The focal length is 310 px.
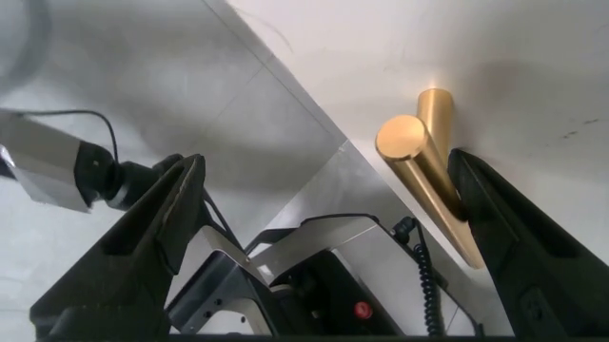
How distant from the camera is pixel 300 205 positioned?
1004mm

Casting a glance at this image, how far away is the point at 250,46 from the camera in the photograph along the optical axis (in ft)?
2.049

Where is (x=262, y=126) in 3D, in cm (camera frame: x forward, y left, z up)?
(77.2, 10.2, 10.8)

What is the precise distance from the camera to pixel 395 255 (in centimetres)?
67.9

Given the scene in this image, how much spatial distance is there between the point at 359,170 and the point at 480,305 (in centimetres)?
43.8

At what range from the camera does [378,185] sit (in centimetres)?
85.3

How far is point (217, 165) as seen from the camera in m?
0.803

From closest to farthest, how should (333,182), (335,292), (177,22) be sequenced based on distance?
(177,22)
(335,292)
(333,182)

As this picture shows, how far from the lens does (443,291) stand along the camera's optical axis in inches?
24.72

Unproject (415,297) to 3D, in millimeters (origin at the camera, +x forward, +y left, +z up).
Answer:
(645, -234, -267)

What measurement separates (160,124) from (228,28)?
0.252 metres

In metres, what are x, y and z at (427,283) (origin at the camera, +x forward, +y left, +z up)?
(0.630, -0.253, -0.231)

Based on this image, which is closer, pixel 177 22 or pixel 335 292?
pixel 177 22

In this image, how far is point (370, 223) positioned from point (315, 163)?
291 millimetres

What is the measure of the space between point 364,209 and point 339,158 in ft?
0.608

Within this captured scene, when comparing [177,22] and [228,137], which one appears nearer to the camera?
[177,22]

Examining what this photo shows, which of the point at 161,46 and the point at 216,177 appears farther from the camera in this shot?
the point at 216,177

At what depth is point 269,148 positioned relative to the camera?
2.730ft

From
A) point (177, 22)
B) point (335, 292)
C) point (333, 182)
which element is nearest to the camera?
point (177, 22)

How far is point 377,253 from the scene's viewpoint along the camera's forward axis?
0.696m

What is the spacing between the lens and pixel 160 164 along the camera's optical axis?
68.5 centimetres

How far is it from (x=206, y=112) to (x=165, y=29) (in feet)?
0.620

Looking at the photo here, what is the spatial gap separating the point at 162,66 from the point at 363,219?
0.530 m
